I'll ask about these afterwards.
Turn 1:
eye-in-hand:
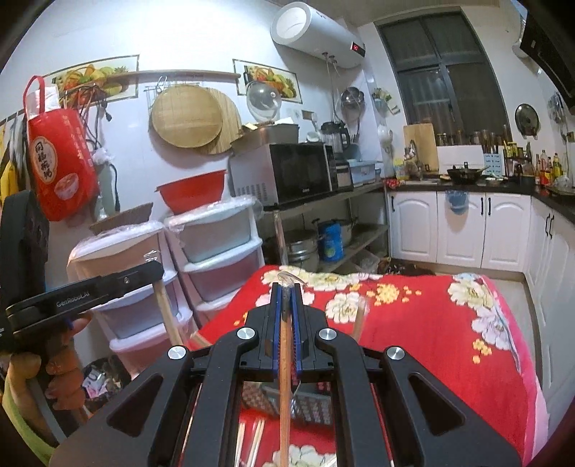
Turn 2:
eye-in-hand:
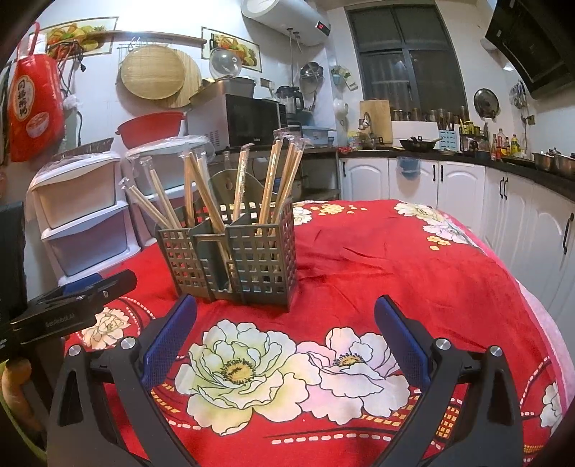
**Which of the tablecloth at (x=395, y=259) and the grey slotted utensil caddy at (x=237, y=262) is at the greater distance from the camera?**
tablecloth

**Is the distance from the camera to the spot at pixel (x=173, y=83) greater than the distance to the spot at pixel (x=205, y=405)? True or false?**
true

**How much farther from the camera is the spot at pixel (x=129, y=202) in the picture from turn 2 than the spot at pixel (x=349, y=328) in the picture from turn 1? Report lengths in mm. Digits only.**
182

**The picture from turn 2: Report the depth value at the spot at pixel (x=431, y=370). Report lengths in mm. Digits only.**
54

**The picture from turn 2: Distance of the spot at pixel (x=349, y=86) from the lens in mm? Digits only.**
1871

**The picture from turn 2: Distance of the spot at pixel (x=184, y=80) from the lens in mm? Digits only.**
897

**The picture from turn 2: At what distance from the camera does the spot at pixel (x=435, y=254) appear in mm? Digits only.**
295

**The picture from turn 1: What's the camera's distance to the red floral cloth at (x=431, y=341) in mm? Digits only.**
325

